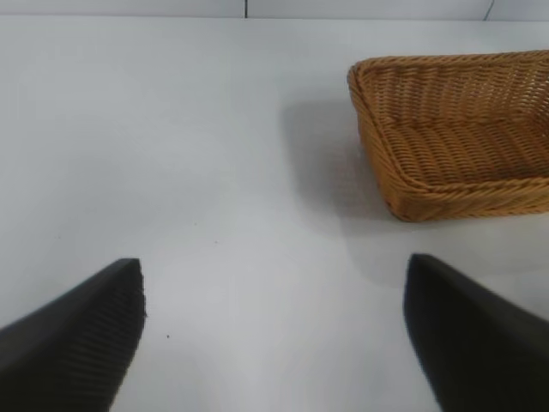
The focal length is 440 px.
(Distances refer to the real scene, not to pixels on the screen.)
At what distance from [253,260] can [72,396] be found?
12.90 inches

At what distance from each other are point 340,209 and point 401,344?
5.66 inches

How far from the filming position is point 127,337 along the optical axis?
0.11m

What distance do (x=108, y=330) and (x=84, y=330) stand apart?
1.2cm

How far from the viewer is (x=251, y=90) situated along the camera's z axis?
0.57m

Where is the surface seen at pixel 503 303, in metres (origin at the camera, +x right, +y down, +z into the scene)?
(0.046, 0.023, 0.092)

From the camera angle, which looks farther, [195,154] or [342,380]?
[195,154]

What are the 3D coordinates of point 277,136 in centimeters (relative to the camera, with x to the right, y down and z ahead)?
(-0.4, -6.7, 51.6)

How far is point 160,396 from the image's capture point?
0.33m

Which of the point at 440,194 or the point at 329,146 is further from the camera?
the point at 329,146

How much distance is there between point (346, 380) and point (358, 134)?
0.932ft

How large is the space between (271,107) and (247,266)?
22.5 cm

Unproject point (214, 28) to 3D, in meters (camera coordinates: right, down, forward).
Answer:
(-0.096, -0.241, 0.649)

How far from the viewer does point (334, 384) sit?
348mm

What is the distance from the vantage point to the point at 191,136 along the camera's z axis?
504 millimetres

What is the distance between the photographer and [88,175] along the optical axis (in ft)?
1.50

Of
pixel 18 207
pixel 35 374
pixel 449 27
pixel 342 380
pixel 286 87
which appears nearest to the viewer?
pixel 35 374

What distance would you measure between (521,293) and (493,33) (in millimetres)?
475

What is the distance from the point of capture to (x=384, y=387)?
35.0cm

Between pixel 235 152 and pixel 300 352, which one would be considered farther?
pixel 235 152

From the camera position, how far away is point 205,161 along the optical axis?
0.48m

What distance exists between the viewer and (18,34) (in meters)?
0.60

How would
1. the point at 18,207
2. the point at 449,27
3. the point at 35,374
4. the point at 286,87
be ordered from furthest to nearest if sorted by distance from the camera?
the point at 449,27 → the point at 286,87 → the point at 18,207 → the point at 35,374
